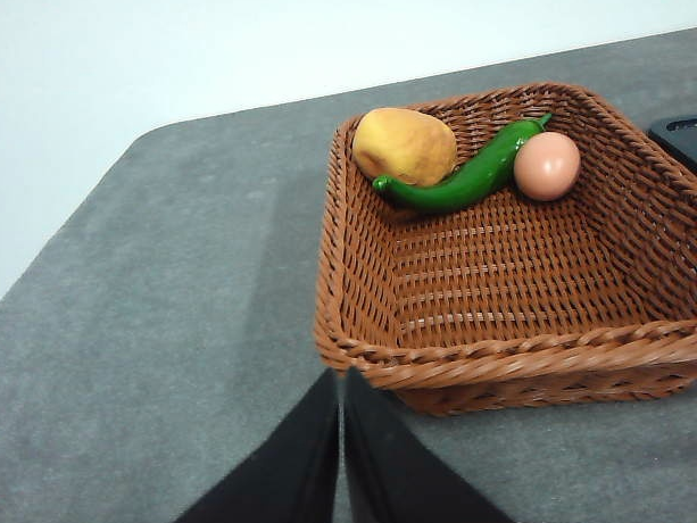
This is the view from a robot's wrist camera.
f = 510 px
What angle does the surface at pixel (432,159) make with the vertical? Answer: 2°
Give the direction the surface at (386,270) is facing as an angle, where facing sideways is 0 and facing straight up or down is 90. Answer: 26°
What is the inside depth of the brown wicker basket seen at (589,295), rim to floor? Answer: 2.1 inches
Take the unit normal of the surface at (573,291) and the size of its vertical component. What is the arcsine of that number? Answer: 89°
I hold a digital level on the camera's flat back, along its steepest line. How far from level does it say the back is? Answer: 56°
